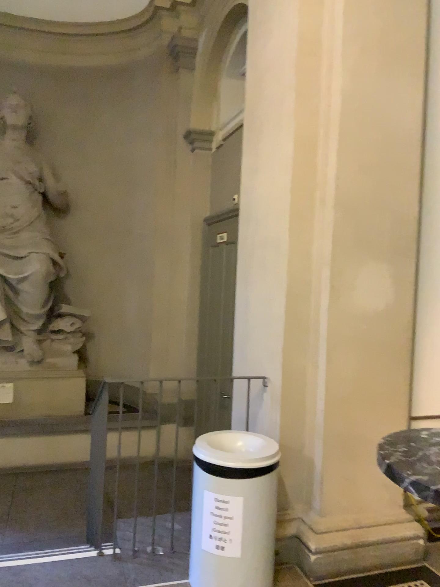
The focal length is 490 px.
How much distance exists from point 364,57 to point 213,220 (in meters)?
2.49

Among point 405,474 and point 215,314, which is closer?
point 405,474

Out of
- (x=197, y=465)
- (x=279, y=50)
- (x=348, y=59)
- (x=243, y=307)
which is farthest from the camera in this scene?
(x=243, y=307)

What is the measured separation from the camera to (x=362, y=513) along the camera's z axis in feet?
9.07

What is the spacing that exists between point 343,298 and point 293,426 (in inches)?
31.9

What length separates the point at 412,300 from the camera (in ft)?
9.54

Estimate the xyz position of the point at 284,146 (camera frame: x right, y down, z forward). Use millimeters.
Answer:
(386, -831, 2895)

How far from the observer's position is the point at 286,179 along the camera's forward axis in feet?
9.37

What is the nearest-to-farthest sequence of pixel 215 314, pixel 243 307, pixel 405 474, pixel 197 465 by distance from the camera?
pixel 405 474
pixel 197 465
pixel 243 307
pixel 215 314

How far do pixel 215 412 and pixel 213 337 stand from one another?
723 millimetres

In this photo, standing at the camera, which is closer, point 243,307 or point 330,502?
point 330,502

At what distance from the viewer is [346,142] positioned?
269 centimetres

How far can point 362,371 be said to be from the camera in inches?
109

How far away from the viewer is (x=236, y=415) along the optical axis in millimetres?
3309

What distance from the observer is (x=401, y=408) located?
2.88 m

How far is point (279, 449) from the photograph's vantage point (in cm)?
292

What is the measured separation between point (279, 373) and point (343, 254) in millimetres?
792

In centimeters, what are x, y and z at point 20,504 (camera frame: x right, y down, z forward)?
(-173, 190, 427)

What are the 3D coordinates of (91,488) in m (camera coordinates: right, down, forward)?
(-0.86, 1.36, 3.30)

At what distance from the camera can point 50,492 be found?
180 inches

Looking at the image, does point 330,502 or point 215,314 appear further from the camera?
point 215,314

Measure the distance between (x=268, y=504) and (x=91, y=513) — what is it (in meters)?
1.46

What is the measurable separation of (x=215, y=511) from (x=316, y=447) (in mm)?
679
